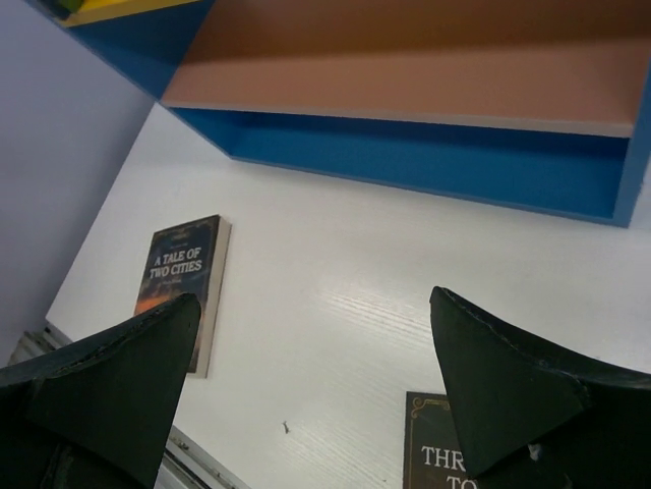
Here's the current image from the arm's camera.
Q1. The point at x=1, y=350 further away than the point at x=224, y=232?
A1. Yes.

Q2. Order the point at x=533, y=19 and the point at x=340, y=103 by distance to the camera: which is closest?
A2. The point at x=533, y=19.

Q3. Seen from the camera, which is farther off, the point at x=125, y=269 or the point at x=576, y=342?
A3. The point at x=125, y=269.

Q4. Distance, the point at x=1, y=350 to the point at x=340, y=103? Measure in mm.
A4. 775mm.

